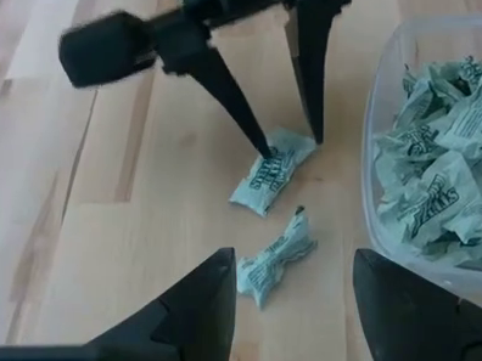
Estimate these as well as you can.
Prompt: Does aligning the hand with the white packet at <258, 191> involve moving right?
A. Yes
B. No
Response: B

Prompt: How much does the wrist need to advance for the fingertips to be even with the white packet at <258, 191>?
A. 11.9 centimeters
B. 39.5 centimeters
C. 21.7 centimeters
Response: A

